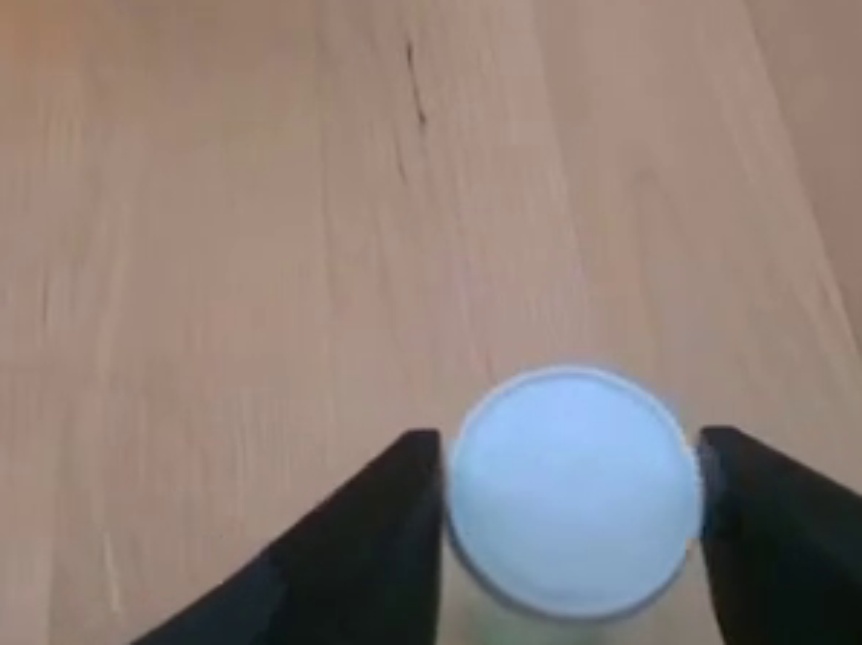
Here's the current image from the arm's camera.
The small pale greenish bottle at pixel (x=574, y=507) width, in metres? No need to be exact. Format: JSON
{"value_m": 0.03}
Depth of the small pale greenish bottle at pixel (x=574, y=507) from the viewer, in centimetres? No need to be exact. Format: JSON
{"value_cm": 9}
